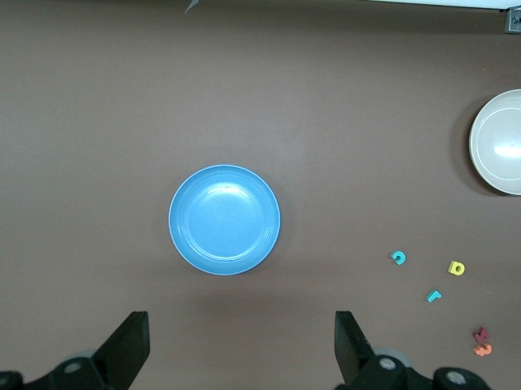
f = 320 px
Side to side, the width of the blue plate is about 19.8 cm.
The blue plate sits 57.6 cm from the camera.
